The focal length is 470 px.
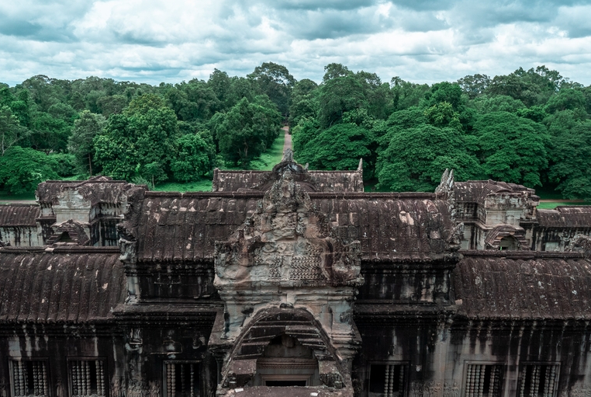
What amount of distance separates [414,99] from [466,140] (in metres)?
23.5

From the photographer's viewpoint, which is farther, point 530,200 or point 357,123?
point 357,123

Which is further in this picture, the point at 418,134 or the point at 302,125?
the point at 302,125

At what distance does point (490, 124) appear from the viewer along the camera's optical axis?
54880 mm

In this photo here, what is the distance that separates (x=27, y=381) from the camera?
1374cm

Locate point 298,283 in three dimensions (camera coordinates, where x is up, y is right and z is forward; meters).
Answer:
(-2.02, 0.08, 11.12)

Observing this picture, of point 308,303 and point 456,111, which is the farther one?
point 456,111

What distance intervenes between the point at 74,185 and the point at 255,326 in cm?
2240

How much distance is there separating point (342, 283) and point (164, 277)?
16.8 feet

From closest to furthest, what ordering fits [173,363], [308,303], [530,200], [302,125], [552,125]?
[308,303] → [173,363] → [530,200] → [552,125] → [302,125]

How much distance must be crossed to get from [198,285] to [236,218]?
6.99 ft

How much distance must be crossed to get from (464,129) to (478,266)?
4844cm

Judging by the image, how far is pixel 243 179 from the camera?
1224 inches

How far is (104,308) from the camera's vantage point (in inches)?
525

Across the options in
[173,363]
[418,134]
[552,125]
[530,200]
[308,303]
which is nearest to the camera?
[308,303]

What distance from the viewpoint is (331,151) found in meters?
54.3

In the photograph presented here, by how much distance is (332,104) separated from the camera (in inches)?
2401

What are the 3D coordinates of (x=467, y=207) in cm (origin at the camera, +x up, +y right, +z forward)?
(-58, 1066, 2924)

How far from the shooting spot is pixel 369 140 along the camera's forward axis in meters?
55.2

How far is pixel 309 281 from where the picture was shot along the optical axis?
11.1m

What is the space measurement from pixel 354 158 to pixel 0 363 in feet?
146

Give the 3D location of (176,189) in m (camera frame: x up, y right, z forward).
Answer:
(1.12, -14.33, 56.44)

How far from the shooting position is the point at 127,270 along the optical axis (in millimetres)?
12773
